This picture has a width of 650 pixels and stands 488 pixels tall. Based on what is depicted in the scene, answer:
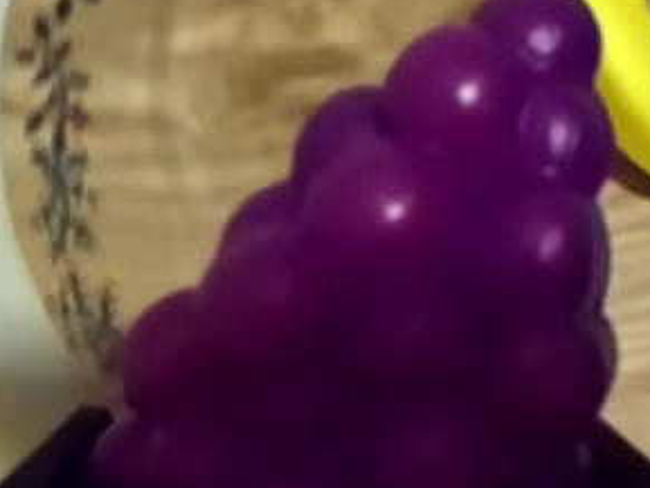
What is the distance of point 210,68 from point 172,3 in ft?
0.086

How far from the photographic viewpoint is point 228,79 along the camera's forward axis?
0.276 metres

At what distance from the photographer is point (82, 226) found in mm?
271

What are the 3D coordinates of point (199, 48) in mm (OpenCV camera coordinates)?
(-41, -64, 276)

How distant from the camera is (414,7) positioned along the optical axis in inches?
10.81

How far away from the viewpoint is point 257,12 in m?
0.277

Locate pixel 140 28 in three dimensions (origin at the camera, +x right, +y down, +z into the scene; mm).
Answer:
(-60, -71, 275)

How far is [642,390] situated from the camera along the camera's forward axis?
262mm

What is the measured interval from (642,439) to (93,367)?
6.93 inches

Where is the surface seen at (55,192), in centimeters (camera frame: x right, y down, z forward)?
(-8.7, -1.7, 27.2)

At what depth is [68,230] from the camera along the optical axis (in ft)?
0.889

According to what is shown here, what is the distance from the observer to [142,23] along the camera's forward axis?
275mm

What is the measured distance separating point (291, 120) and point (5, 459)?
15.2cm

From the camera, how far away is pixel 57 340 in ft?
0.924

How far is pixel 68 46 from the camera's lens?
0.274 meters
